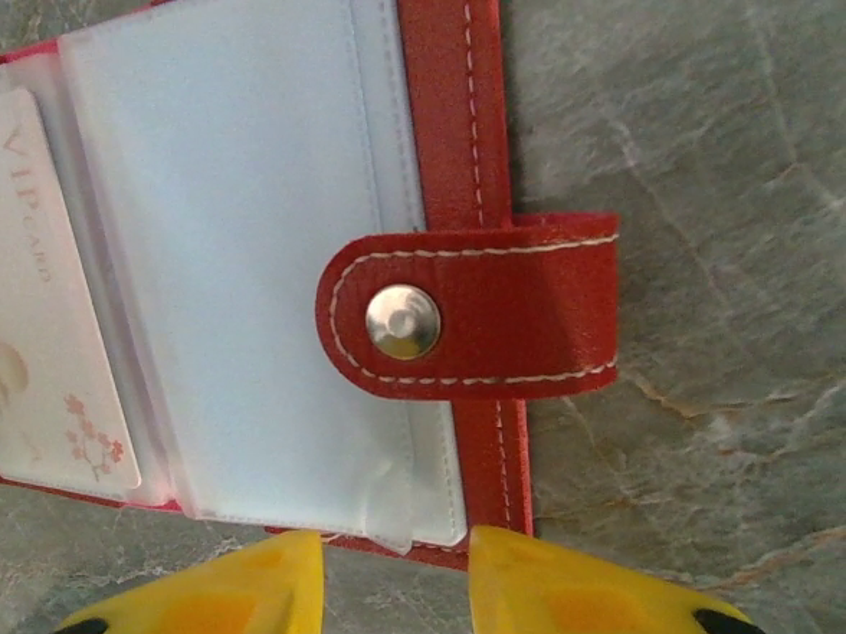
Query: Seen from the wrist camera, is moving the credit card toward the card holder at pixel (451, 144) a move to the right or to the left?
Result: right
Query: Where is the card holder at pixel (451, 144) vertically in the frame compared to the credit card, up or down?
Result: up
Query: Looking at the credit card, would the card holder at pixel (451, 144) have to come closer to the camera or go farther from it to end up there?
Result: farther
